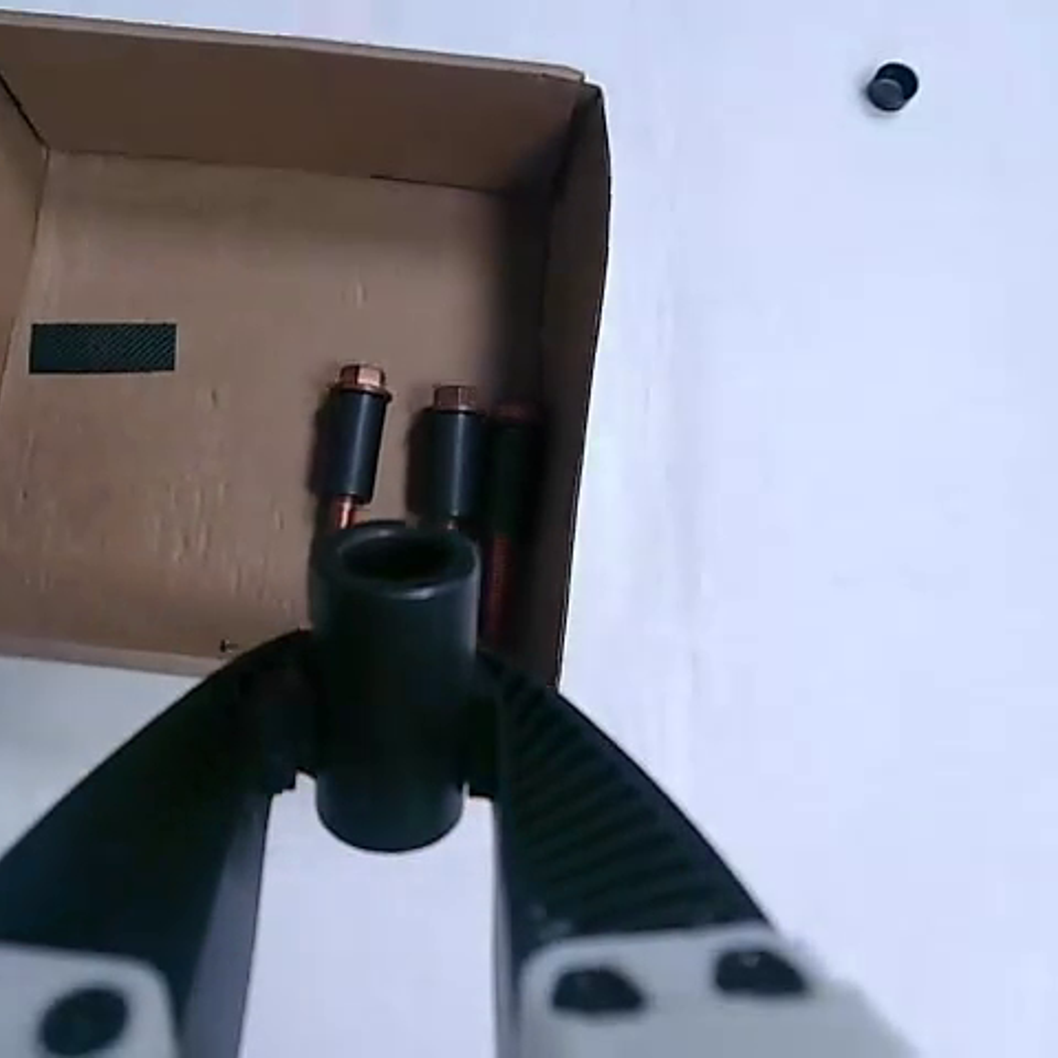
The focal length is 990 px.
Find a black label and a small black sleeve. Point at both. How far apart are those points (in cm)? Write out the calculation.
Black label: at (102, 351), depth ≈ 32.8 cm
Small black sleeve: at (891, 91), depth ≈ 34.0 cm
Offset across the image ≈ 28.0 cm
Depth offset = 34.0 - 32.8 = 1.2 cm
Distance = √(offset across the image² + depth offset²) = √(28.0² + 1.2²) = 28.0 cm
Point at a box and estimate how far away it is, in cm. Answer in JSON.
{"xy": [276, 45], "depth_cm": 27.8}
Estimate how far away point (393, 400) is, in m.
0.326
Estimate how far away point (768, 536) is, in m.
0.320
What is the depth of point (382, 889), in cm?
30.4
